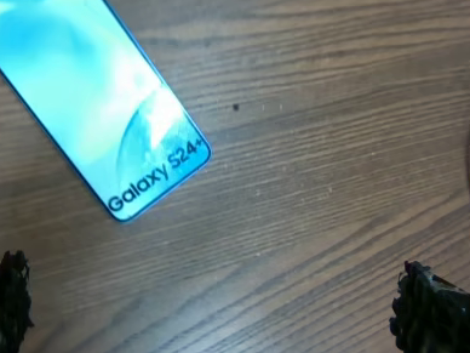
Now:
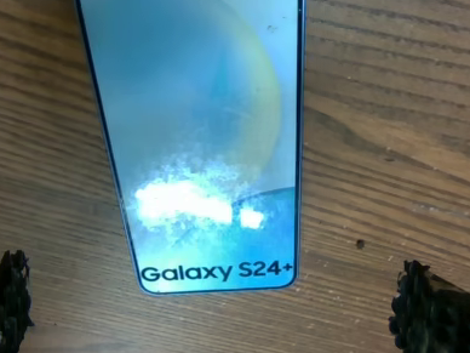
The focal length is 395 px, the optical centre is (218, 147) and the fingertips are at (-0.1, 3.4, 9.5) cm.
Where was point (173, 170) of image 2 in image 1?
[86, 114]
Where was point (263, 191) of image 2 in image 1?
[145, 96]
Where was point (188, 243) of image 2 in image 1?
[124, 163]
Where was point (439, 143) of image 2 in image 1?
[225, 20]
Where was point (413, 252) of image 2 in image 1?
[273, 95]
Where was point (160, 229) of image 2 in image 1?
[101, 163]
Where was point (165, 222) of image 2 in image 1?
[101, 155]
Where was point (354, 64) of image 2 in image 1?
[147, 5]
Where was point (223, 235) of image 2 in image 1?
[142, 143]
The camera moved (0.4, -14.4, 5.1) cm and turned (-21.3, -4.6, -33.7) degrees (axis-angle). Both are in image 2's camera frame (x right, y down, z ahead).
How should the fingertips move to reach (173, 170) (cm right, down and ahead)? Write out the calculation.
Match in image 1: (86, 114)
Lens distortion: small
With the camera's turn undone = (86, 114) rotated by (21.3, 4.6, 33.7) degrees = (194, -106)
Shift in y = -106 − 170 = -276 px
Pixels from centre = -106 − 147 = -253 px
Depth = (focal length × move down − pixels from centre × move ahead) / shift = (395 × (-14.4) − (-253) × 5.1) / (-276) = (-5688 − (-1290.3)) / (-276) = -4397.7 / (-276) = 15.9 cm
Right of the camera = (x − centre x) × depth / focal length = (173 − 218) × 15.9 / 395 = -1.8 cm
Down from the camera = (y − centre y) × depth / focal length = (170 − 147) × 15.9 / 395 = 0.9 cm
Offset = (right, down, depth) − fingertips = (-1.8, 0.9, 15.9) − (-0.1, 3.4, 9.5) = (-1.7, -2.5, 6.4) cm
Is that point where the fingertips would close? no
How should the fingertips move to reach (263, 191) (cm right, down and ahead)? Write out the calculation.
Match in image 1: (145, 96)
Lens distortion: small
With the camera's turn undone = (145, 96) rotated by (21.3, 4.6, 33.7) degrees = (260, -88)
Shift in y = -88 − 191 = -279 px
Pixels from centre = -88 − 147 = -235 px
Depth = (focal length × move down − pixels from centre × move ahead) / shift = (395 × (-14.4) − (-235) × 5.1) / (-279) = (-5688 − (-1198.5)) / (-279) = -4489.5 / (-279) = 16.1 cm
Right of the camera = (x − centre x) × depth / focal length = (263 − 218) × 16.1 / 395 = 1.8 cm
Down from the camera = (y − centre y) × depth / focal length = (191 − 147) × 16.1 / 395 = 1.8 cm
Offset = (right, down, depth) − fingertips = (1.8, 1.8, 16.1) − (-0.1, 3.4, 9.5) = (1.9, -1.6, 6.6) cm
Is that point where the fingertips would close? no
